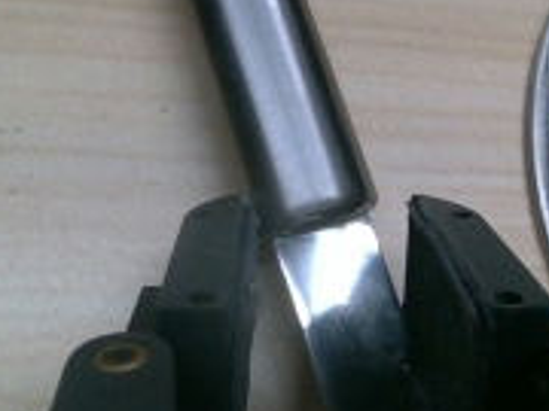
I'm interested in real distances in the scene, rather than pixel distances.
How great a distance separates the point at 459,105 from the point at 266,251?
0.060 metres

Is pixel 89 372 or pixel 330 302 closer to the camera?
pixel 89 372

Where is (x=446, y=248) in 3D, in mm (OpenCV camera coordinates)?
(22, 5, 85)

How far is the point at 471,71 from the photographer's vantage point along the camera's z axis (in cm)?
13.9

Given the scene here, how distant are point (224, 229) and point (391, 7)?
0.075 m

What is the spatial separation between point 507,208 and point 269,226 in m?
0.060

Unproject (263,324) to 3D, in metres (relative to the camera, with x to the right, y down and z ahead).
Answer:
(-0.002, 0.018, 0.098)

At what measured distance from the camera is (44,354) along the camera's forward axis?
0.108 meters

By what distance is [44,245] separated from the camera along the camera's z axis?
11.3cm

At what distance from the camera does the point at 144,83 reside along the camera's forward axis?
124 millimetres

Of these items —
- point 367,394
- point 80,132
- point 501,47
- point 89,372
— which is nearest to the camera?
point 89,372

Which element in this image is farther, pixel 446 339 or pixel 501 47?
pixel 501 47

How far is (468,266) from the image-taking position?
0.260 feet

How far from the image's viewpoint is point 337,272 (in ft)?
0.313

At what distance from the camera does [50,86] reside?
12.0 cm

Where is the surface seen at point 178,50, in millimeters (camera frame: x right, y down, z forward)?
(-18, -30, 127)

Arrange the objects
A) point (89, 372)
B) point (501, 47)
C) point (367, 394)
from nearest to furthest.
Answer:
point (89, 372)
point (367, 394)
point (501, 47)

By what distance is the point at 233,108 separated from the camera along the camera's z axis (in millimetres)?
98

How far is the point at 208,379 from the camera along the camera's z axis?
0.237ft

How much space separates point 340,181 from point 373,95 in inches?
1.73

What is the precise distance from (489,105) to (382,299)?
63mm

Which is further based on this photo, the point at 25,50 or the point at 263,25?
the point at 25,50
